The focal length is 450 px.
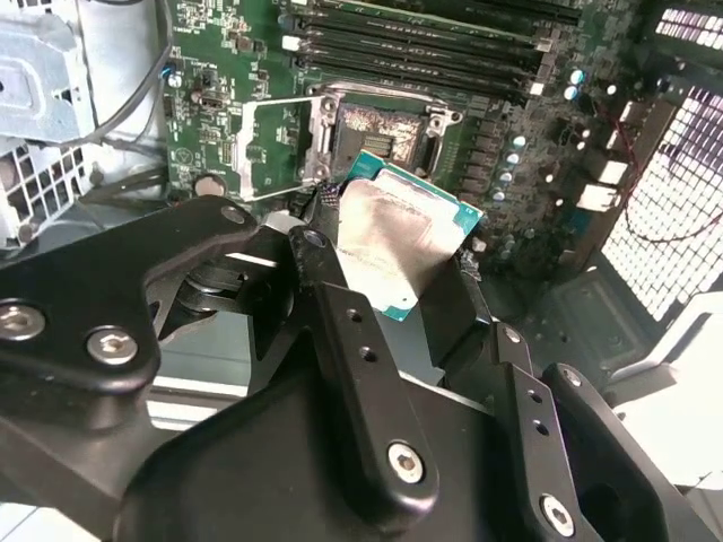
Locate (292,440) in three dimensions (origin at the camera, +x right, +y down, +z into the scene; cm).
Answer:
(-1.0, 2.5, 6.5)

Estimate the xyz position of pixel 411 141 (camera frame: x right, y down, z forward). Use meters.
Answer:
(0.035, -0.085, 0.299)

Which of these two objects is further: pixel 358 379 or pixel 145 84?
pixel 145 84

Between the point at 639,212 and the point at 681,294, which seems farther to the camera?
the point at 639,212

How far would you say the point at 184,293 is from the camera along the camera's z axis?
100mm

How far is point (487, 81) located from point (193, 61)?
0.601 feet

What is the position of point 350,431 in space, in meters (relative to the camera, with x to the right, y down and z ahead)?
(-0.001, 0.023, 0.065)

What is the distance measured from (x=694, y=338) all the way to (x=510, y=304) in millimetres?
127

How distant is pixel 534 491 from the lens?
0.068 meters

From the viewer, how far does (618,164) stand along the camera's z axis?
28.2cm

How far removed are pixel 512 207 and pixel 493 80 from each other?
94 millimetres

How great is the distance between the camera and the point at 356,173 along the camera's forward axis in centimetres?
13.5

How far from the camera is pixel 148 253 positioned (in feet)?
0.261

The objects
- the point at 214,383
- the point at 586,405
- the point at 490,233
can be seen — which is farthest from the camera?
the point at 490,233

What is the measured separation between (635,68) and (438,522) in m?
0.309

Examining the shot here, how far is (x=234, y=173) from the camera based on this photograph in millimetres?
318

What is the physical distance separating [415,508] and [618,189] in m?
0.297

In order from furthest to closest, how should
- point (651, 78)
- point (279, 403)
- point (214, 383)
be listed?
1. point (651, 78)
2. point (214, 383)
3. point (279, 403)

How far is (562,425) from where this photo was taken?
4.07 inches

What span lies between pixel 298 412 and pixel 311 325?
0.069 ft

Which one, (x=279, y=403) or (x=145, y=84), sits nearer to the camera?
(x=279, y=403)

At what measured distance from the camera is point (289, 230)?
0.377 ft

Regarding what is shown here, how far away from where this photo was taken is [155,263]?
79mm
